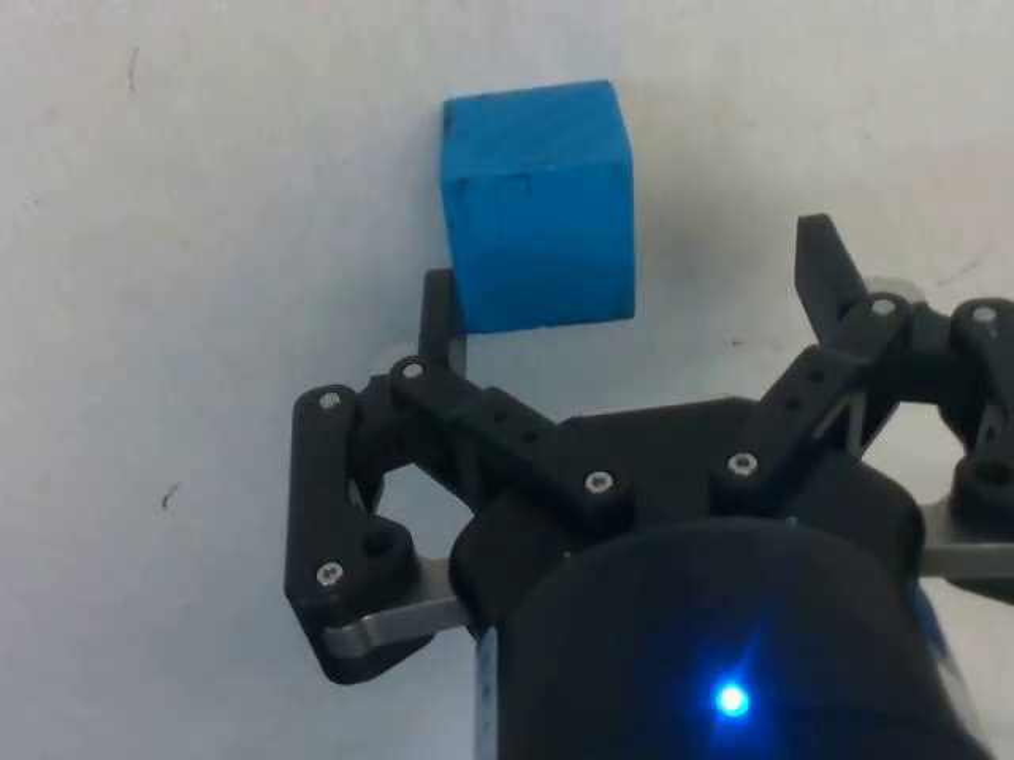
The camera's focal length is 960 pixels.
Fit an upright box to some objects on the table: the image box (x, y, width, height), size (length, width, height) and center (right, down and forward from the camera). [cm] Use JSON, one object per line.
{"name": "blue cube", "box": [442, 81, 193, 251], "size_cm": [4.8, 4.7, 5.1], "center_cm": [0.9, -5.0, 26.9]}

